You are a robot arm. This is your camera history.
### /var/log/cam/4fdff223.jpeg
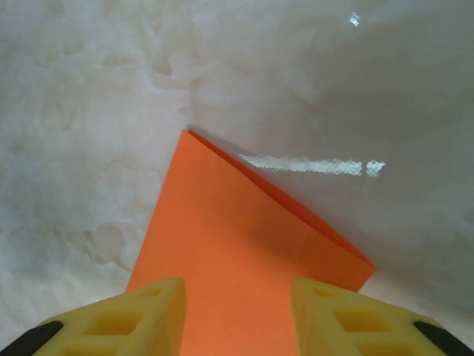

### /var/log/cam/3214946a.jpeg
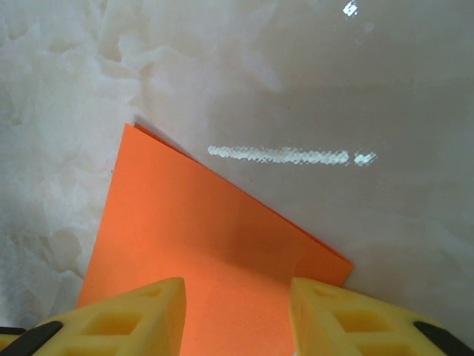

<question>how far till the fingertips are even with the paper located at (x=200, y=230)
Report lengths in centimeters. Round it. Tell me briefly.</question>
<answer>The paper located at (x=200, y=230): 2 centimetres.</answer>
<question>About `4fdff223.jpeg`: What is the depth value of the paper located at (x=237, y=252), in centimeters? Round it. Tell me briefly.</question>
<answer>Close to 12 centimetres.</answer>
